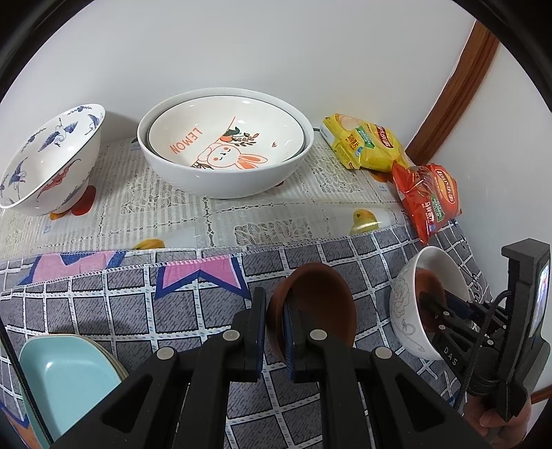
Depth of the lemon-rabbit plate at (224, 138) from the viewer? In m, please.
0.261
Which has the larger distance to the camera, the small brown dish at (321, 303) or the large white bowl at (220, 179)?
large white bowl
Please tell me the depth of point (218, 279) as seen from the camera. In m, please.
0.176
